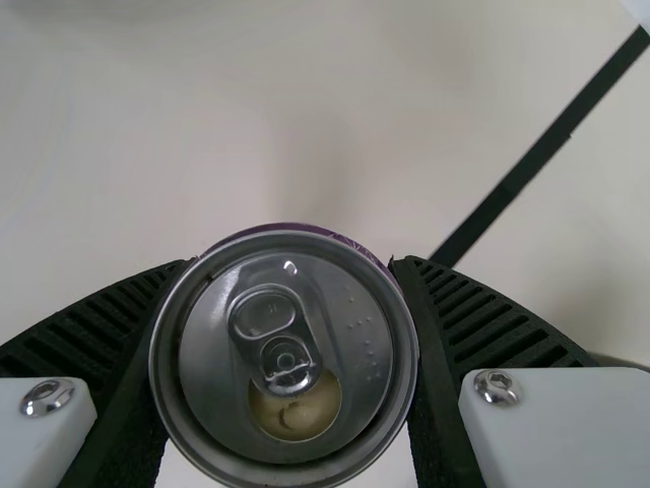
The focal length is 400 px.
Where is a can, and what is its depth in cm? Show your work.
Location: (282, 353)
Endpoints: (149, 355), (417, 355)
Size in pixels = 417 - 149 = 268 px
Real size ≈ 5.4 cm
Distance = focal length * real size / size in pixels = 400 * 5.4 / 268 = 8.1 cm
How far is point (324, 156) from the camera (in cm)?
29.7
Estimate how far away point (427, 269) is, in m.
0.109
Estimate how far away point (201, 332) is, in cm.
8.4
